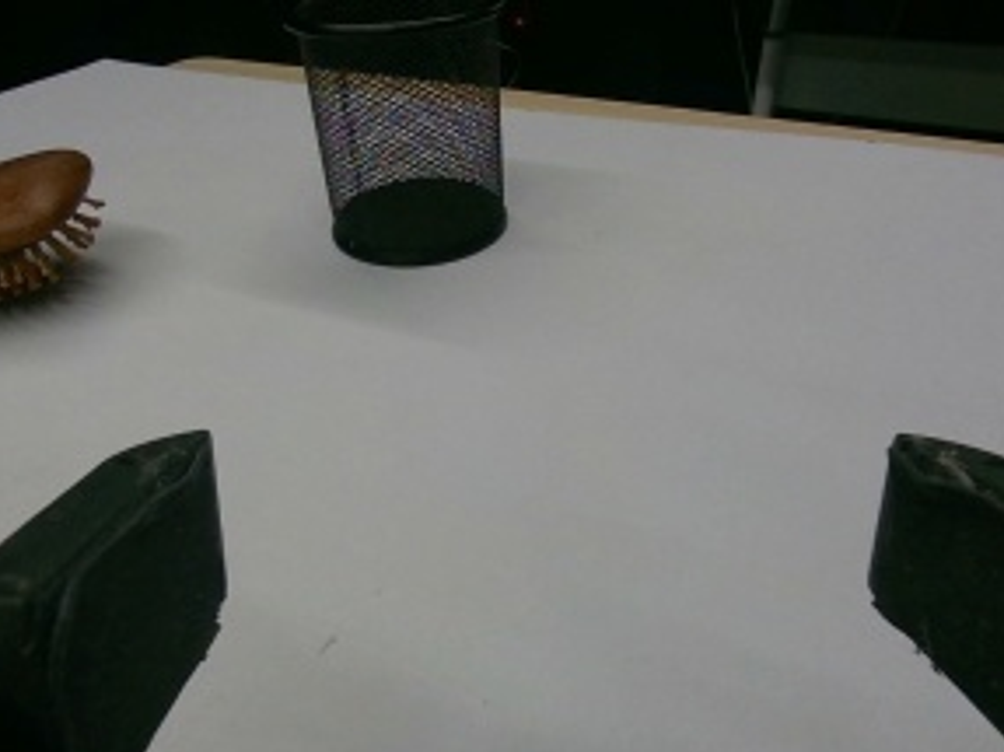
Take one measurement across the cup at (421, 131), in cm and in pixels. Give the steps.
Real size ≈ 7.7 cm
Opposite edges: (314, 133), (500, 130)
Apparent size = √((500 - 314)² + (133 - 130)²) = 186 px
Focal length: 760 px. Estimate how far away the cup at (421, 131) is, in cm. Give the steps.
Depth = focal length · real size / apparent size = 760 · 7.7 / 186 = 31.5 cm
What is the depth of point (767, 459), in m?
0.228
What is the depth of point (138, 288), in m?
0.335
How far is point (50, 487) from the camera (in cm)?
23.7
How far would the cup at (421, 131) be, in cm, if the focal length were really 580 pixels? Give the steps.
Depth = focal length · real size / apparent size = 580 · 7.7 / 186 = 24.0 cm
